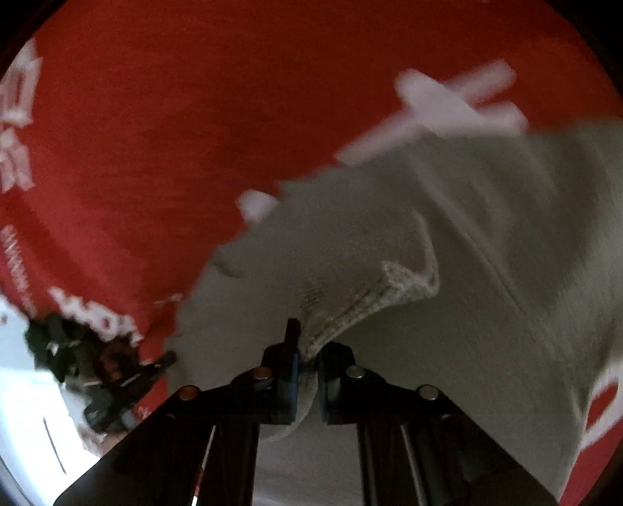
Prompt: Tell me the distance from the camera to the spot at (465, 403). Roughly is fine. Tell me briefly.
Response: Maybe 9 cm.

Prompt: Tell me the distance from the camera to the spot at (498, 203). Roughly is fine. Tell me briefly.
Response: Maybe 10 cm.

Prompt: Tell me the distance from the camera to the spot at (365, 123). Roughly is fine. Tell me briefly.
Response: Maybe 18 cm.

Prompt: Tell me the distance from the camera to the spot at (259, 85). Roughly is fine. Tell me briefly.
Response: Maybe 15 cm.

